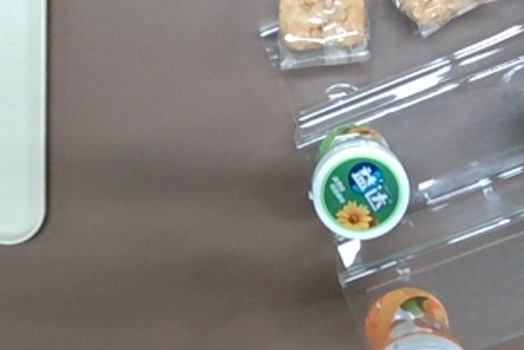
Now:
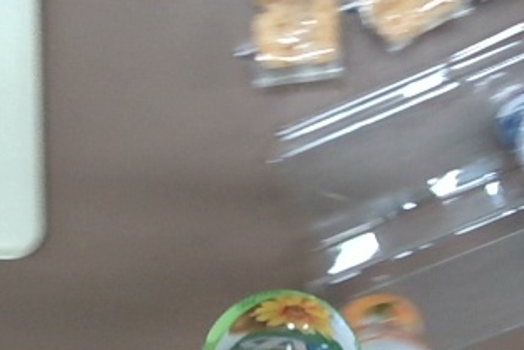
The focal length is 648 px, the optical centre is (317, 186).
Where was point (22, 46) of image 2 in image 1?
[29, 19]
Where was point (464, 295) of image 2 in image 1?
[483, 290]
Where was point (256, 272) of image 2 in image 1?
[270, 262]
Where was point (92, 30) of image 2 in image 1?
[104, 5]
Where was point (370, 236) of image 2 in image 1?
hidden
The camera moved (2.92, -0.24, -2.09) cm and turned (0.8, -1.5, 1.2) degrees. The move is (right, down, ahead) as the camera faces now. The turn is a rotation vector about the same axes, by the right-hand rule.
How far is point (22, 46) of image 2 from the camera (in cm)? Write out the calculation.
In image 1: (29, 19)
Lens distortion: small
With the camera's turn undone = (29, 19) rotated by (-0.8, 1.5, -1.2) degrees = (47, 36)
Parallax in x = 47 − 22 = 25 px
Pixels from centre = 47 − 317 = -270 px
Depth = (focal length × move right − pixels from centre × move ahead) / parallax = (648 × 2.92 − (-270) × (-2.09)) / 25 = (1892.16 − 564.3) / 25 = 1327.86 / 25 = 53.1 cm
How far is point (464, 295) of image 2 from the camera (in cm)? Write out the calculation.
In image 1: (483, 290)
Lens distortion: small
With the camera's turn undone = (483, 290) rotated by (-0.8, 1.5, -1.2) degrees = (504, 296)
Parallax in x = 504 − 464 = 40 px
Pixels from centre = 504 − 317 = 187 px
Depth = (focal length × move right − pixels from centre × move ahead) / parallax = (648 × 2.92 − 187 × (-2.09)) / 40 = (1892.16 − (-390.83)) / 40 = 2282.99 / 40 = 57.1 cm
